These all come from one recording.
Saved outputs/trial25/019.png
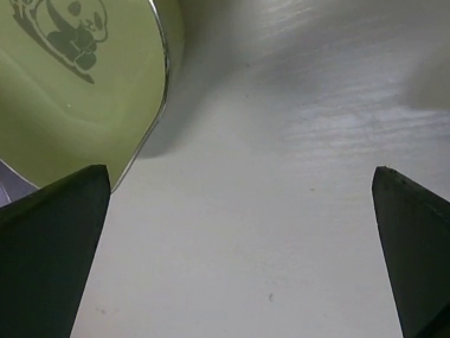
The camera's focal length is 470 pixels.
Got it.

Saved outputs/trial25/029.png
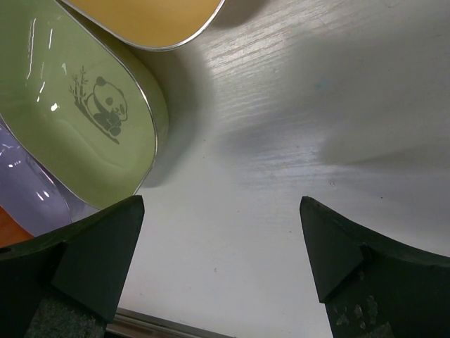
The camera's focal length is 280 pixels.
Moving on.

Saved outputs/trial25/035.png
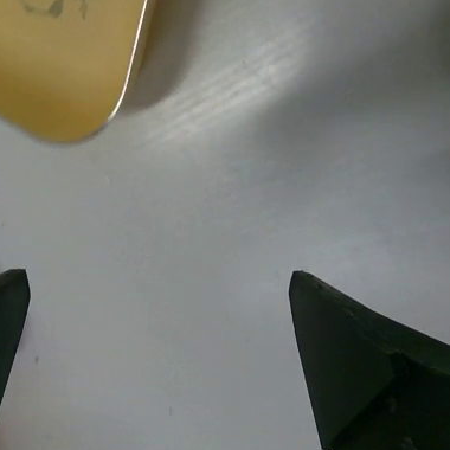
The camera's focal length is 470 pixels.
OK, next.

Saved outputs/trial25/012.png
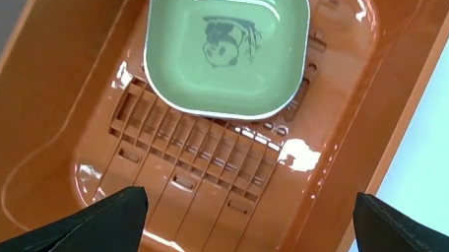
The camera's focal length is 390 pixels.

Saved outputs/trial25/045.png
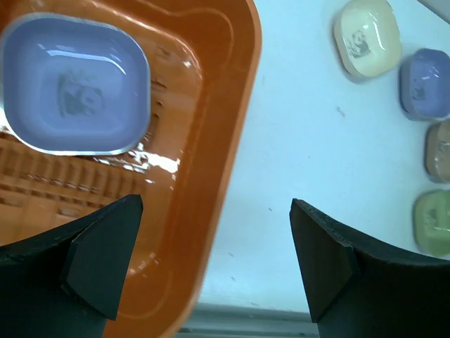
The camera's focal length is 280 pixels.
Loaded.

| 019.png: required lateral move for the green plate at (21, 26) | Left. |
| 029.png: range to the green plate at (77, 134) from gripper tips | 17.2 cm. |
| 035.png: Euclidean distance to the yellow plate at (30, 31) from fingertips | 17.5 cm. |
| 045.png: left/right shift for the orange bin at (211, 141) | 1.1 cm to the left. |
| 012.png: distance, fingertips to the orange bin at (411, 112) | 17.1 cm. |
